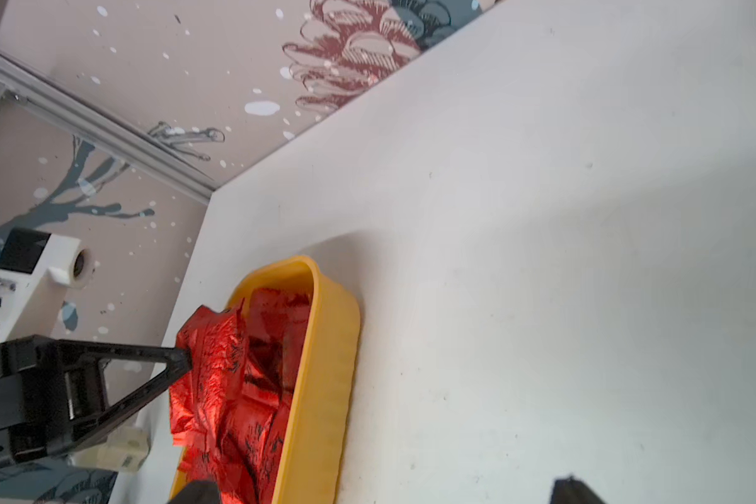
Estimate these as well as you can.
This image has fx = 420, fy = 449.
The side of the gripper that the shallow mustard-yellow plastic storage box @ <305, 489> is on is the left.
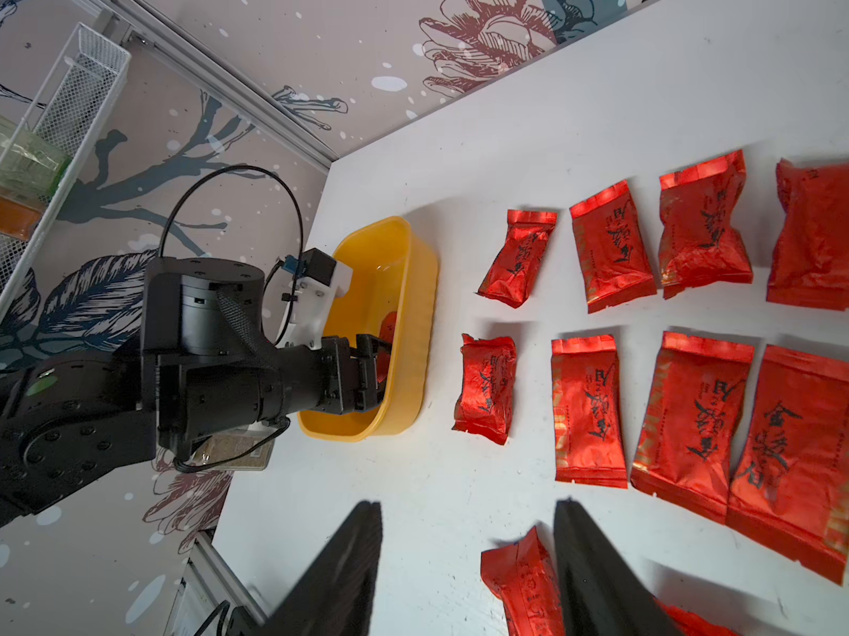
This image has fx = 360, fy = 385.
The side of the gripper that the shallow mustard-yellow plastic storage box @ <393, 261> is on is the left.
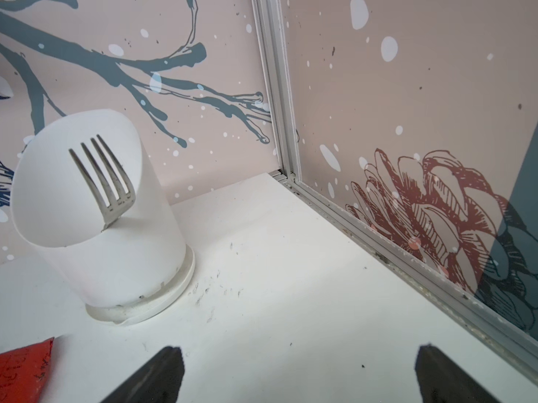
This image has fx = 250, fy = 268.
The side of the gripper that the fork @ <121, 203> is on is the left.
